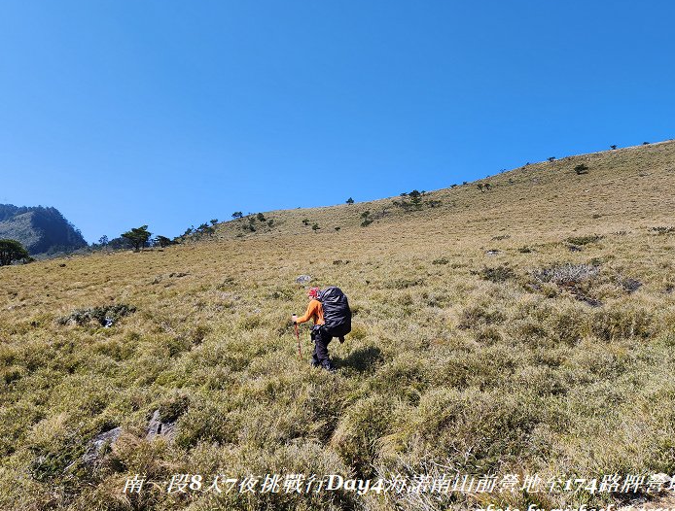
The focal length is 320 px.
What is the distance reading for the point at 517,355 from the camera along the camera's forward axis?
739 cm

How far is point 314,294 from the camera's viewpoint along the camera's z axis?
782 centimetres

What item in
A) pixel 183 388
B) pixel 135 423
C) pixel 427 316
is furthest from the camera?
pixel 427 316

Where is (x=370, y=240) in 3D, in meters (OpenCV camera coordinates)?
(4.12, -1.83, 40.16)

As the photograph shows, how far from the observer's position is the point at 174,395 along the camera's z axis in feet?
22.0

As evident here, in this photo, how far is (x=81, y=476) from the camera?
192 inches

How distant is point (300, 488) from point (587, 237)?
25.3m

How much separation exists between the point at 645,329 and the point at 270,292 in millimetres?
13223

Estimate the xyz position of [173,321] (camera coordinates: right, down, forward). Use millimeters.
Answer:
(-6246, 2524, 12225)

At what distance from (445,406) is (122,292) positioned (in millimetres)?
18626

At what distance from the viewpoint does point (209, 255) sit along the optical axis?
3458cm

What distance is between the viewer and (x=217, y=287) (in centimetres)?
1778

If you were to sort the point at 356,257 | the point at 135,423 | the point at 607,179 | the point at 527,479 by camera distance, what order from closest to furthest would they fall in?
the point at 527,479
the point at 135,423
the point at 356,257
the point at 607,179

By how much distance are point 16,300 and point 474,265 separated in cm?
2532

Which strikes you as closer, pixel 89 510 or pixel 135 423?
pixel 89 510

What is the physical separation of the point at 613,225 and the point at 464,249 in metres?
14.8

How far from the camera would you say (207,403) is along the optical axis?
6.37 meters

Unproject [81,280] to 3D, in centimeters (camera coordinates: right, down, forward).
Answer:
(-1844, 182, 2320)

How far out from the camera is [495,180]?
79.3 metres

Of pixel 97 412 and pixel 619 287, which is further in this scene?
pixel 619 287

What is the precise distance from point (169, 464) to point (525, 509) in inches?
190

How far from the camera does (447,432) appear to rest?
5022mm

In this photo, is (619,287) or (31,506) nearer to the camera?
(31,506)
